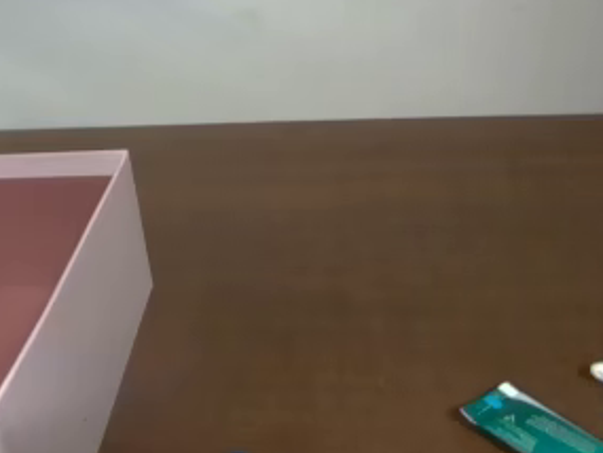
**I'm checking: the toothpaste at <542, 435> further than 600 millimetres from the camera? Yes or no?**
No

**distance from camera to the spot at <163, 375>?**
355 millimetres

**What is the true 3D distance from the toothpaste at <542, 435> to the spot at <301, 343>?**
127 millimetres

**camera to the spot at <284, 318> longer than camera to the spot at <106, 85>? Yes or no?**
No

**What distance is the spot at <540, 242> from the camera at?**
447 millimetres

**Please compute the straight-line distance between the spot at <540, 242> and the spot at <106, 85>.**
404 millimetres

